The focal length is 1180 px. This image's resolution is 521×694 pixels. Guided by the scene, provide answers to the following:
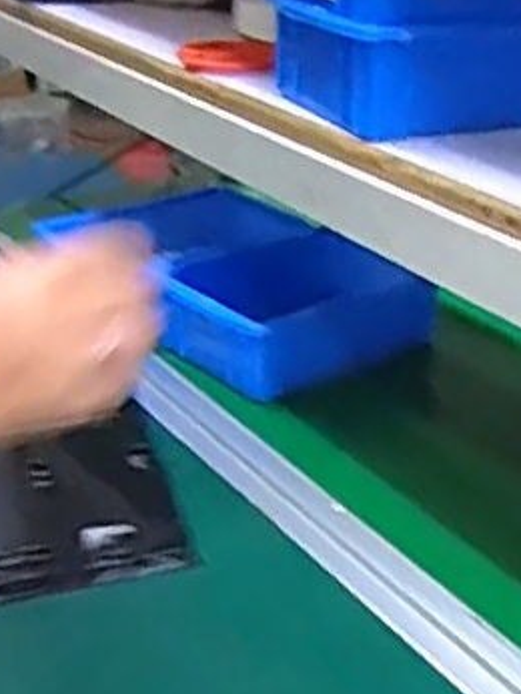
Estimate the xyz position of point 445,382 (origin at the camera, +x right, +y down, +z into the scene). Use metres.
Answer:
(0.154, 0.029, 0.984)

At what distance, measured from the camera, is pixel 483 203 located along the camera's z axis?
0.558m

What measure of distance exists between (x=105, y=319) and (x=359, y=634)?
0.617 ft

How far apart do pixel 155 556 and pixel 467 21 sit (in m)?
0.334

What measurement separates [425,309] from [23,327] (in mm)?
418

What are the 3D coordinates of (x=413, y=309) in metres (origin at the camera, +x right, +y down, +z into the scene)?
(0.112, -0.027, 0.859)

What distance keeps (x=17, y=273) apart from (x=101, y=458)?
24.5cm

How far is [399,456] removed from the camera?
1016 millimetres

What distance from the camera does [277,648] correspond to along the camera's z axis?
0.561m

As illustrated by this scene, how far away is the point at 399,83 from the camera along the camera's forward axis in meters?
0.609

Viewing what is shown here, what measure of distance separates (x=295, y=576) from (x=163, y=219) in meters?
0.509

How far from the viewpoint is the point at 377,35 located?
59.6 centimetres

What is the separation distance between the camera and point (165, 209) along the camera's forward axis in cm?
102.7

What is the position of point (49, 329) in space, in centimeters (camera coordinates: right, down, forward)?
(-9.1, -0.8, 52.0)

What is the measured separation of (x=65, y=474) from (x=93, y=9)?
16.62 inches

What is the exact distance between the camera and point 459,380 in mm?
980

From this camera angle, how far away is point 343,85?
24.87 inches

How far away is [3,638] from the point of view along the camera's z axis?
584 mm
